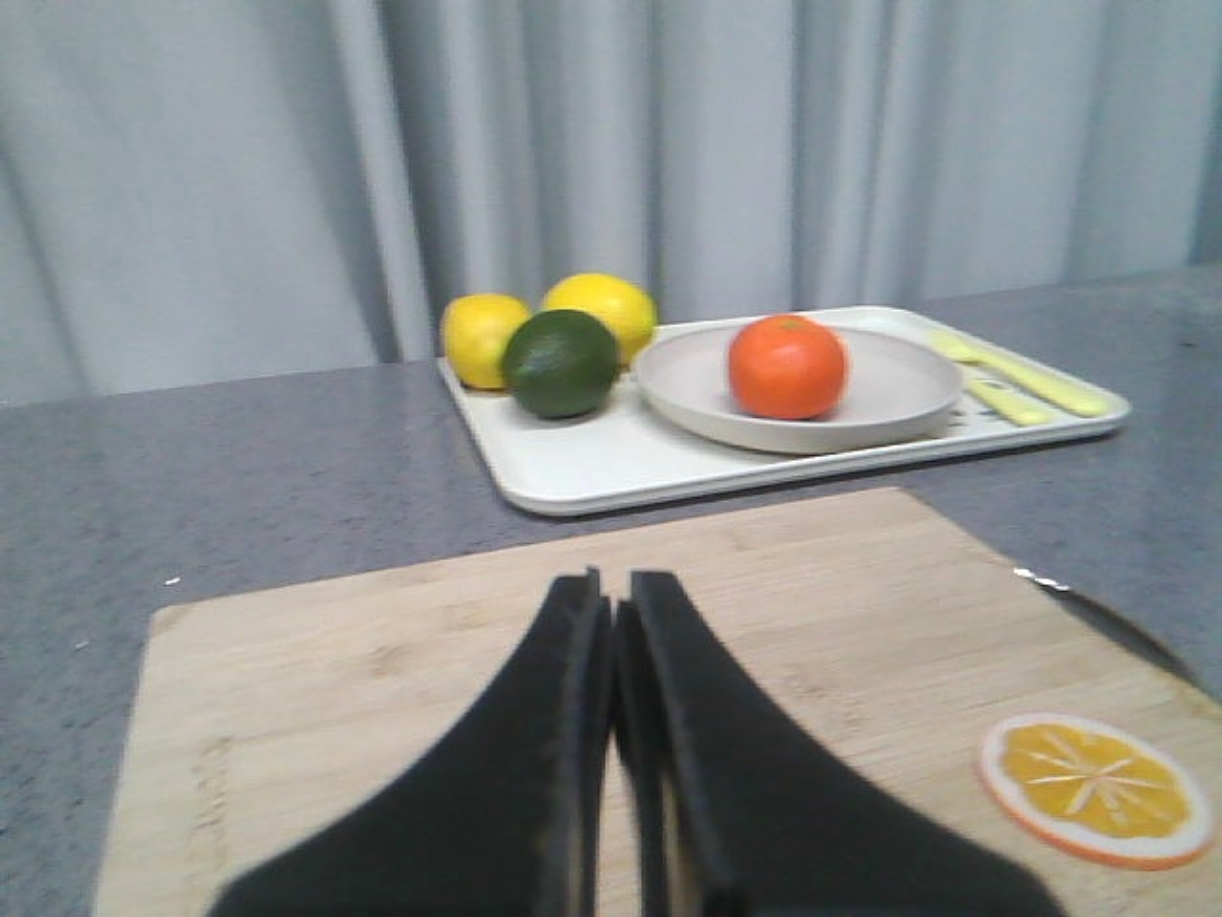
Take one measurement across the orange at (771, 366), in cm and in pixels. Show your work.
Actual size ~ 6.8 cm
Edge pixels: (728, 366), (846, 366)
Size in pixels = 846 - 728 = 118 px
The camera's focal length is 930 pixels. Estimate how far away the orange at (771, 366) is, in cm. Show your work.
Depth = focal length * actual size / size in pixels = 930 * 6.8 / 118 = 53.6 cm
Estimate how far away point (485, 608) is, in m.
0.358
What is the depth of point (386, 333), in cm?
70.1
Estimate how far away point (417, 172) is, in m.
0.680
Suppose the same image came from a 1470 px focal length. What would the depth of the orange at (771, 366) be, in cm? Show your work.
Depth = focal length * actual size / size in pixels = 1470 * 6.8 / 118 = 84.7 cm
